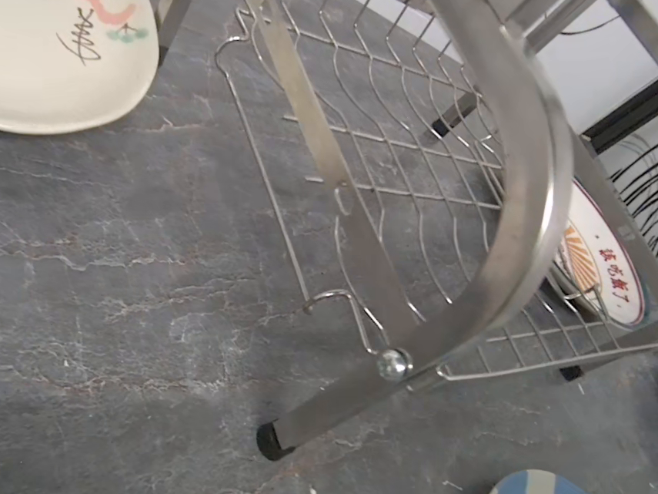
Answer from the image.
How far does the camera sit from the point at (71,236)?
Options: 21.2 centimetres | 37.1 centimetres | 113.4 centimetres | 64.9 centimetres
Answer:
21.2 centimetres
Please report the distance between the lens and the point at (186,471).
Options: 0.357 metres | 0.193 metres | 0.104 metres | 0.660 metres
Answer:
0.193 metres
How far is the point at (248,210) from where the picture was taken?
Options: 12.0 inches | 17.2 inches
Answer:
12.0 inches
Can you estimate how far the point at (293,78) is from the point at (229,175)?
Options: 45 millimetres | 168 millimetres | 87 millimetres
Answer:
87 millimetres
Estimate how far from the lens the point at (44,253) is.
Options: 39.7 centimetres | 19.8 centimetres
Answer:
19.8 centimetres
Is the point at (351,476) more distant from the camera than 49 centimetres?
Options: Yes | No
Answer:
No
